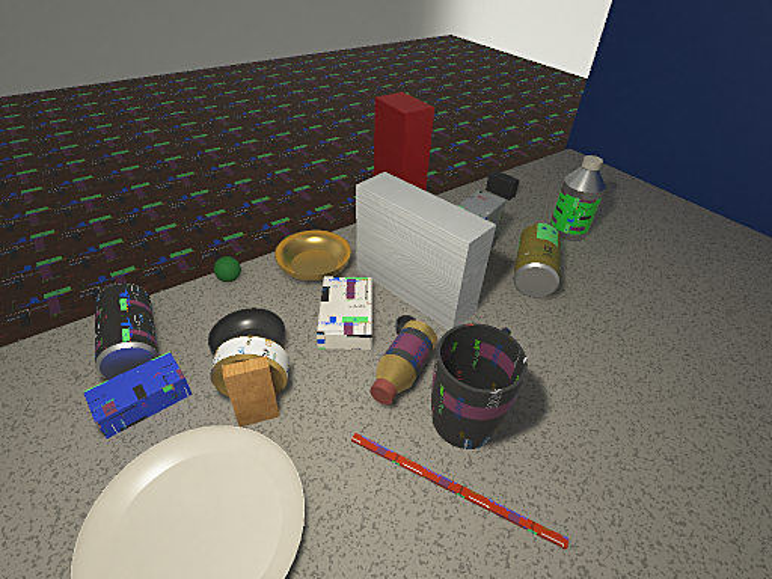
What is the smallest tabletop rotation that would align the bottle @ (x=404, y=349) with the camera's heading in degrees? 26 deg
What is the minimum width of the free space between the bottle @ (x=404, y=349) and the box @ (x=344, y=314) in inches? 1.2 in
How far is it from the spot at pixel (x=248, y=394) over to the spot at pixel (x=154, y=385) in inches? 4.7 in
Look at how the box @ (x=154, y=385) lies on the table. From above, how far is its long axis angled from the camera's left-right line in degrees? 39 deg
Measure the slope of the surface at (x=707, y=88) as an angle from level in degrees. 90 deg
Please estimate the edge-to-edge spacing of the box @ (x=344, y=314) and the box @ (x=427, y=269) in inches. 0.8 in
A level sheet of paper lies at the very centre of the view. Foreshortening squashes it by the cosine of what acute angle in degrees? 49 deg
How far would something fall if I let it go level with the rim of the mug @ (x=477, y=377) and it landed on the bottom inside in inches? 4.5 in
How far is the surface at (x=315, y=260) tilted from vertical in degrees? 90 deg
